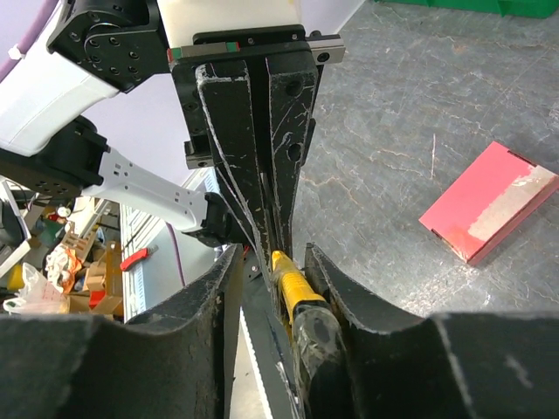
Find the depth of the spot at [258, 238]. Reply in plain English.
From where the picture was taken, the spot at [258, 238] is about 185 mm away.

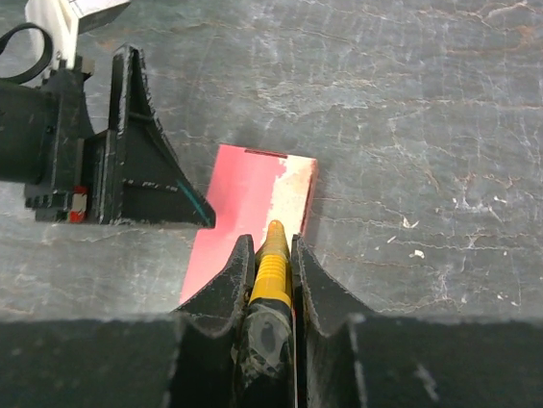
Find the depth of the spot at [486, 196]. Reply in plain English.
From where the picture was taken, the spot at [486, 196] is about 289 mm away.

